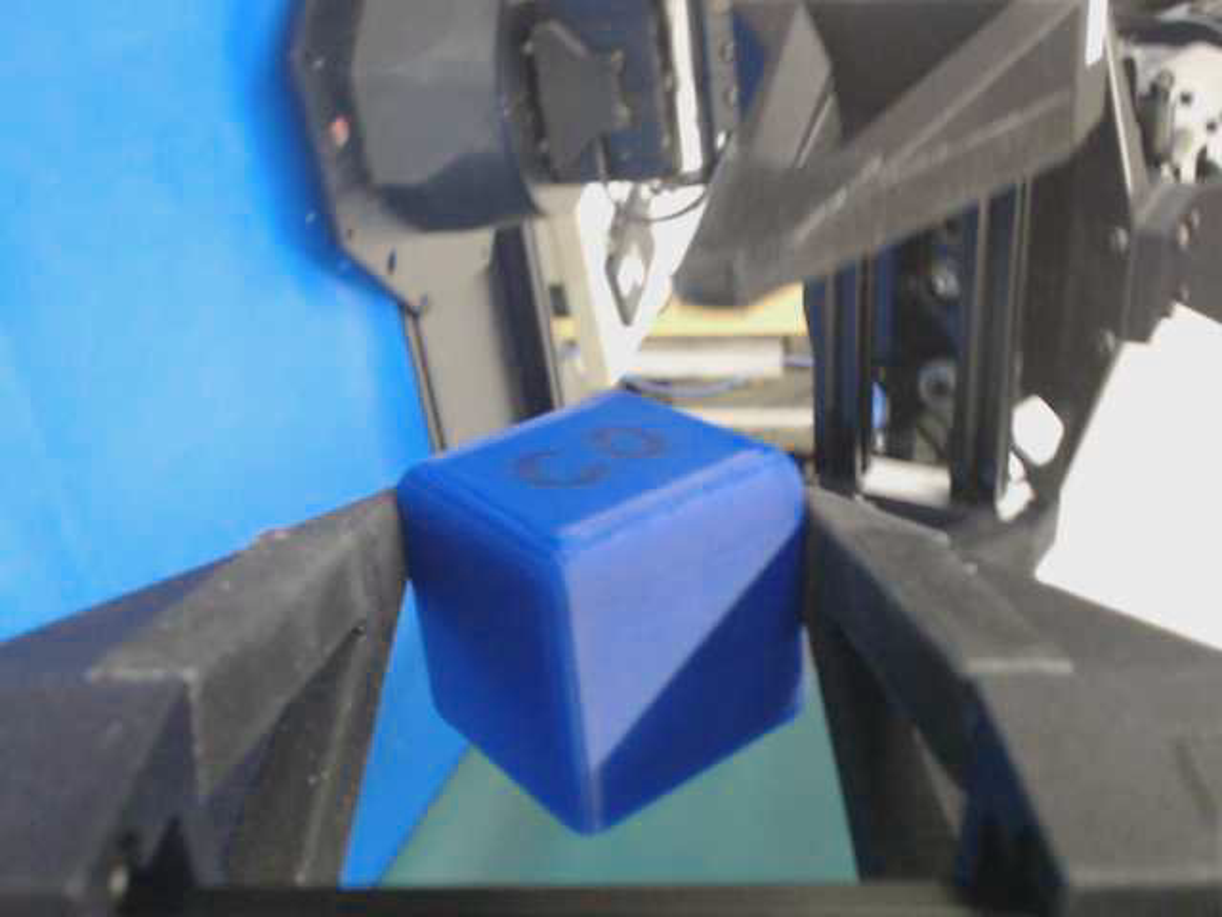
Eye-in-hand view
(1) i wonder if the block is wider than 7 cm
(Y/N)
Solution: N
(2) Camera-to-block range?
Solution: ~13.0 cm
